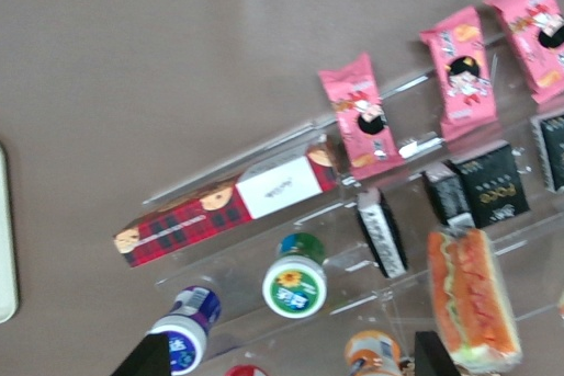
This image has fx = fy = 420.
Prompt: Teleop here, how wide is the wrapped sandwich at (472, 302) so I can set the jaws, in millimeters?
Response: 56 millimeters.

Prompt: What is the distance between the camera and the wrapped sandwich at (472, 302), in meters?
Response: 0.311 meters.

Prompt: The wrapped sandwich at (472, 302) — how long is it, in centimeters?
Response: 11.1 centimeters.

